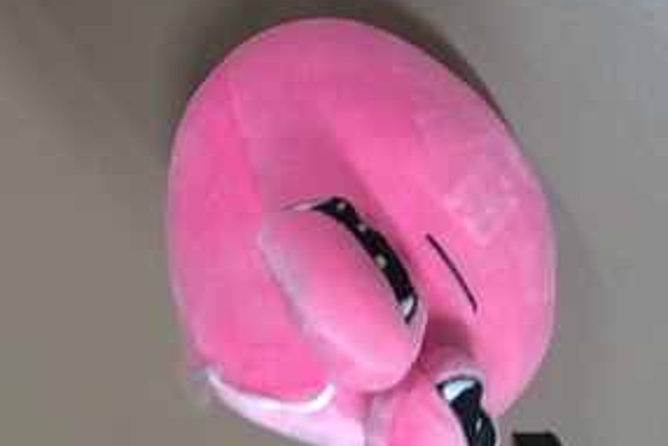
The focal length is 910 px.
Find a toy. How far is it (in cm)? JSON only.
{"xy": [360, 262], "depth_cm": 25.9}
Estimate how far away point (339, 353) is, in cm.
25.1
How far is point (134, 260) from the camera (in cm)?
48.4
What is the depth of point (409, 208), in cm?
31.4
